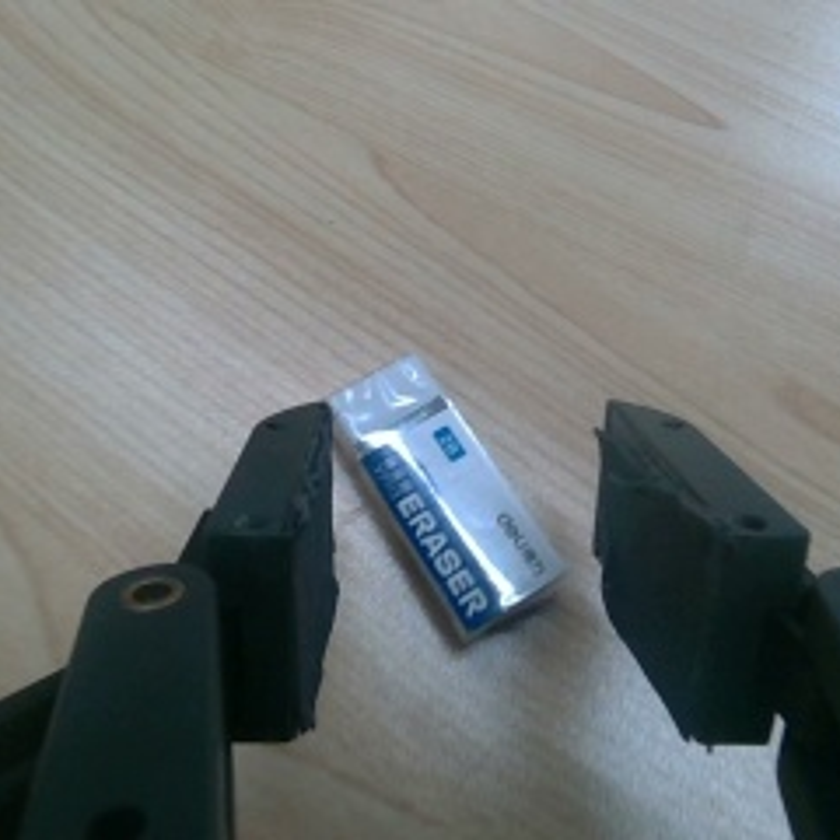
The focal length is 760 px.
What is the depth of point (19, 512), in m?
0.124
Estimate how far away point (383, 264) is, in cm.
14.6
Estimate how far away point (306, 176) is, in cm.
15.4
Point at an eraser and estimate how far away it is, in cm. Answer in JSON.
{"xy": [453, 516], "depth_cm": 11.3}
